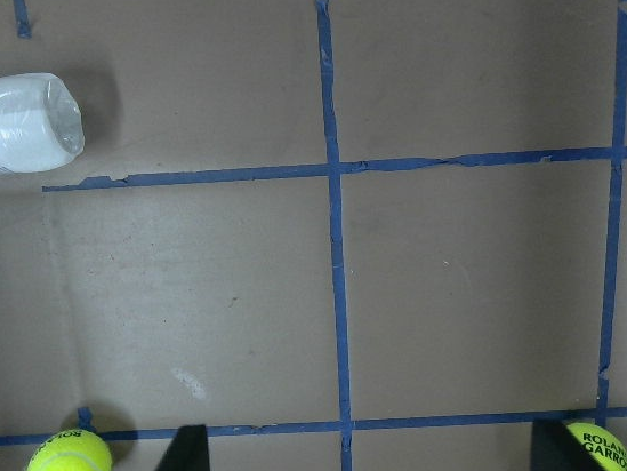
[request] Tell me the distance between the surface at x=114, y=71 and the surface at x=444, y=257. Reply in plain English.
[reply] Between the surface at x=114, y=71 and the surface at x=444, y=257, the distance is 31.6 cm.
[request] Work out how far the surface at x=555, y=400 is from the camera's viewpoint. Reply in plain English.
[reply] The depth of the surface at x=555, y=400 is 47.9 cm.
[request] distance from camera to the surface at x=361, y=452? Reply in plain English.
[reply] The camera's distance to the surface at x=361, y=452 comes out to 49.7 cm.
